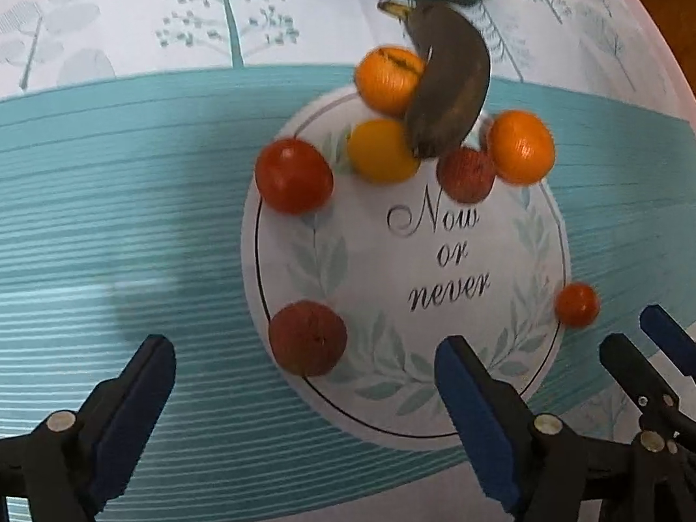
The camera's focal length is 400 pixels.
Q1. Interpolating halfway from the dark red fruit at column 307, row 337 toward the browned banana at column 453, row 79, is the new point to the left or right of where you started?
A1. Right.

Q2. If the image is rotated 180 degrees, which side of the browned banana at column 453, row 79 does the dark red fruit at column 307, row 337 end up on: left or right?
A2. Right.

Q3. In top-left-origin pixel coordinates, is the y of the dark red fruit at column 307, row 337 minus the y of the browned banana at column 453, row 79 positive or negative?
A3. Positive.

